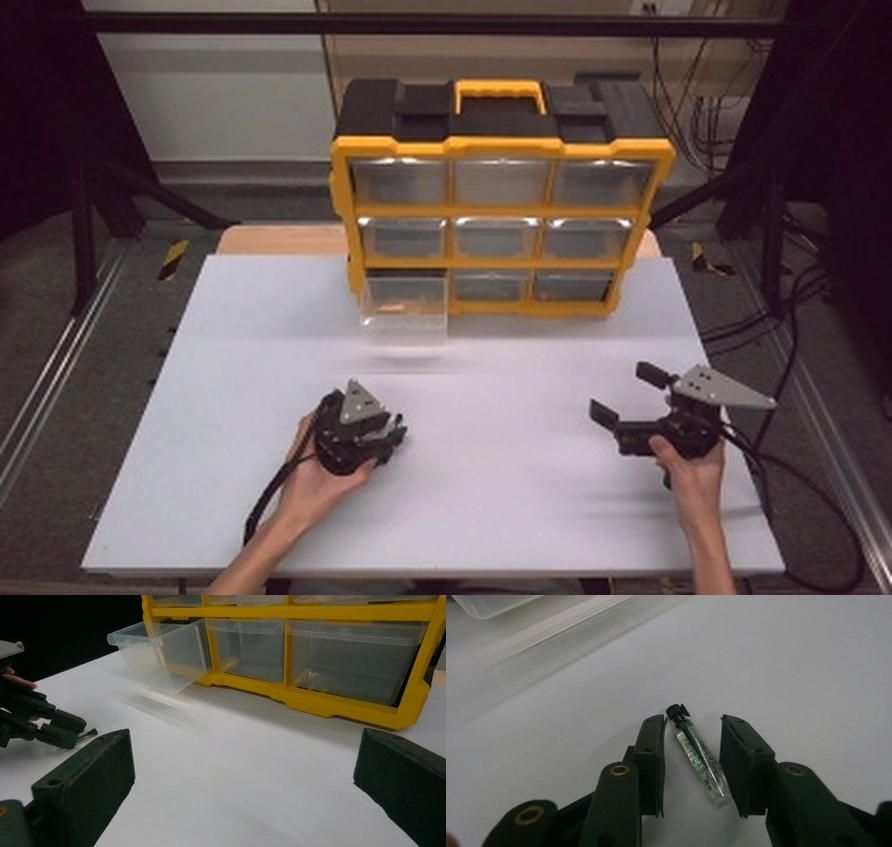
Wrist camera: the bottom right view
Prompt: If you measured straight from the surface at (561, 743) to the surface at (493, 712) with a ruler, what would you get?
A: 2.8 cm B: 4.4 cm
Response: B

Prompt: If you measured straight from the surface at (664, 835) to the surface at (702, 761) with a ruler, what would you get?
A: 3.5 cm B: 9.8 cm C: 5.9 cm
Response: A

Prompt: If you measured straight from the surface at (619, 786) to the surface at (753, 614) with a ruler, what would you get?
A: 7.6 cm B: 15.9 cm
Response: B

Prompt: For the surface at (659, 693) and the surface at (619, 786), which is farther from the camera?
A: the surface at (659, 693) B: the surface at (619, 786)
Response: A

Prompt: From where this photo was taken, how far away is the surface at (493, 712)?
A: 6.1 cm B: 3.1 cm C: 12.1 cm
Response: C

